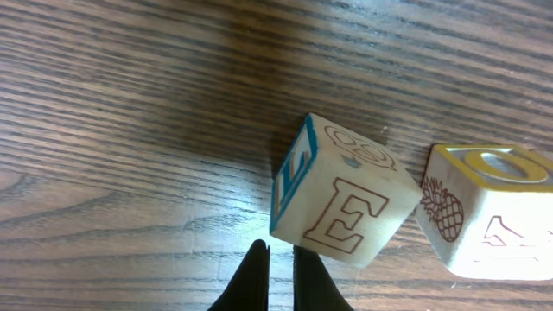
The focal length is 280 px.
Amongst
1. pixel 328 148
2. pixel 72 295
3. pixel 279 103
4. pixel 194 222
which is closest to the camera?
pixel 328 148

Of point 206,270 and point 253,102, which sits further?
point 206,270

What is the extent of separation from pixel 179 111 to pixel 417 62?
0.076 metres

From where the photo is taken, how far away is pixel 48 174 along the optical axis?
0.341 ft

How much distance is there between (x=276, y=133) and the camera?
9.5cm

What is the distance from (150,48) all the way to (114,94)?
0.020 meters

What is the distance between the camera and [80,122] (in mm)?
95

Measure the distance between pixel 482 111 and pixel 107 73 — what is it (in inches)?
4.75

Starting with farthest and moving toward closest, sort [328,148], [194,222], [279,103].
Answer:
[194,222]
[279,103]
[328,148]

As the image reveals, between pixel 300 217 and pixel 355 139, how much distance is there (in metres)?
0.032

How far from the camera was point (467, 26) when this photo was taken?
0.080m

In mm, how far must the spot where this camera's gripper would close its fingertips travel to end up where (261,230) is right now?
19

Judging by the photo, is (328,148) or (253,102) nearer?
(328,148)

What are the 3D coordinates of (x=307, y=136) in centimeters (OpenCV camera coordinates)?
(0.9, -0.6, 8.2)

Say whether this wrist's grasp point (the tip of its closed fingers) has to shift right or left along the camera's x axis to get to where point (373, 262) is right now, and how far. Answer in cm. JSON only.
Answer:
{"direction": "right", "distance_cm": 4.2}

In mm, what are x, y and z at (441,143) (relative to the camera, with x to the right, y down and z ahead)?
(56, -4, 96)

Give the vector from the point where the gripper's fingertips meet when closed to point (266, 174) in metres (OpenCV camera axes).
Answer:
(-0.003, -0.027, 0.007)

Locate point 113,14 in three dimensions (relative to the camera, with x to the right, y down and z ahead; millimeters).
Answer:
(-47, -41, 80)

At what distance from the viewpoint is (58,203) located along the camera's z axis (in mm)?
109

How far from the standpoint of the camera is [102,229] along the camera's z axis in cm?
11.5

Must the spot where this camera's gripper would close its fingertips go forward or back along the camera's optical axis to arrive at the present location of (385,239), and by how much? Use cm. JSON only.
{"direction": "back", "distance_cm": 2.1}

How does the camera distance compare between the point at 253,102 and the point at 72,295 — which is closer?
the point at 253,102

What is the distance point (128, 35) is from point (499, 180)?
4.41 inches

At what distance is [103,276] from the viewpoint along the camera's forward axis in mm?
127

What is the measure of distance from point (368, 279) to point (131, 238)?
0.339 ft

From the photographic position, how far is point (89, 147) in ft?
0.324

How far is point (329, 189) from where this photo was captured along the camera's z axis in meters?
0.068
